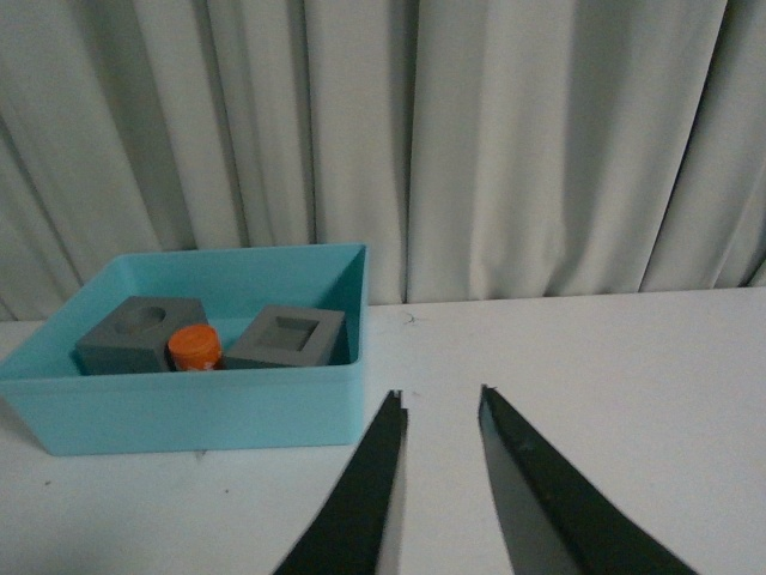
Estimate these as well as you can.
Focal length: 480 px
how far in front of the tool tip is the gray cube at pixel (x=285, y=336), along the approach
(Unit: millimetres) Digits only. 319
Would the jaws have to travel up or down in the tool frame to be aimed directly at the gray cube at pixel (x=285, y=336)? down
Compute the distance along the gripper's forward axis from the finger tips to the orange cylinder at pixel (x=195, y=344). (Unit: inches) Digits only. 11.7
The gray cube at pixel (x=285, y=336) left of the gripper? yes
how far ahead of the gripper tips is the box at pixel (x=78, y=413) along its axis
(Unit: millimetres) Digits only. 229
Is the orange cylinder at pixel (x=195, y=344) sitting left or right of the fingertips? left
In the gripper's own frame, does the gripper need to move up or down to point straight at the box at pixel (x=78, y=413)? down
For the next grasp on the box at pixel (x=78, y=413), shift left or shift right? left
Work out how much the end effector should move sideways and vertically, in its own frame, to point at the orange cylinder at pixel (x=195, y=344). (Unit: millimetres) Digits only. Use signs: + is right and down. [-190, 203]
